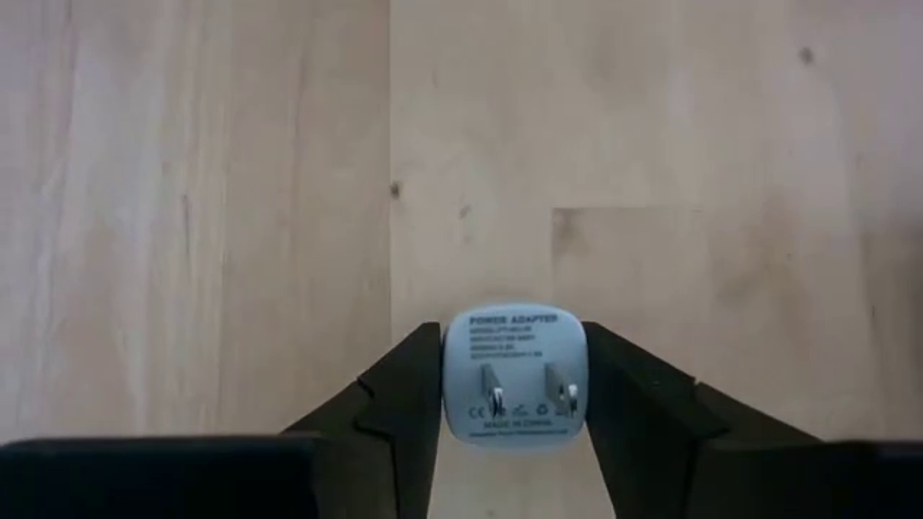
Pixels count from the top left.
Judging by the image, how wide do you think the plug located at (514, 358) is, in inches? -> Roughly 1.1 inches.
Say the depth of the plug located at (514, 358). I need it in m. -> Maybe 0.087 metres.
